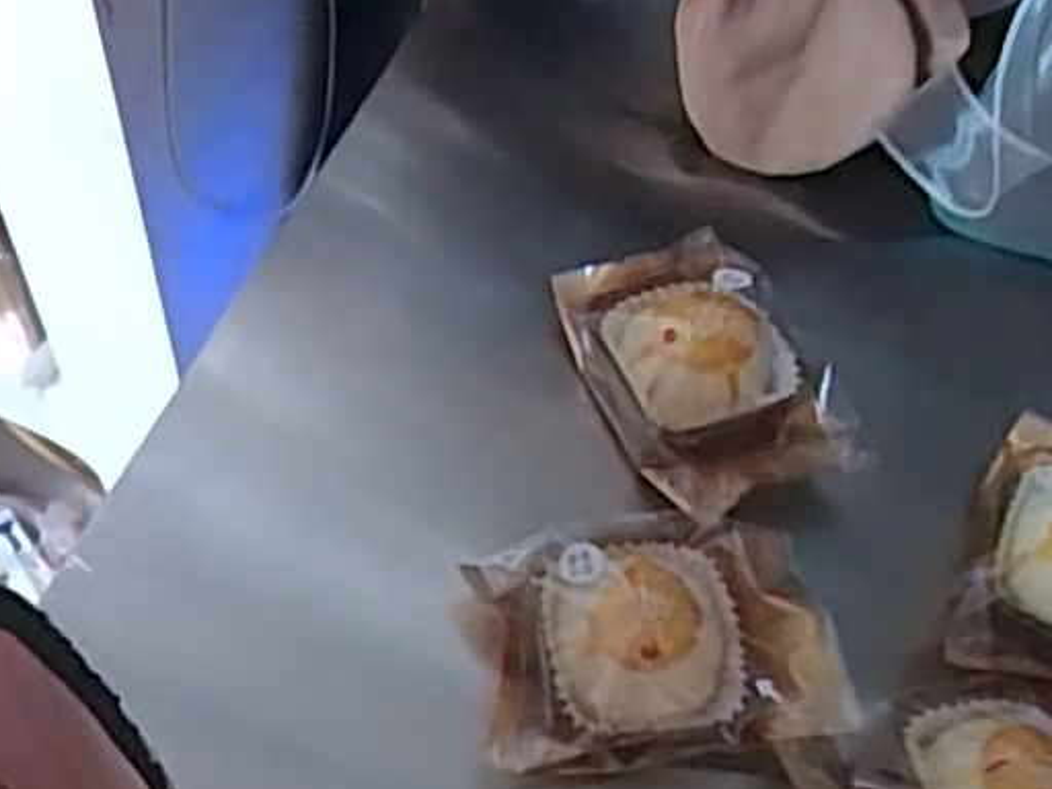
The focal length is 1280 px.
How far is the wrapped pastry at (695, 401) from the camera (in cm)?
49.2
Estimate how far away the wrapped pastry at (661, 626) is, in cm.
44.1
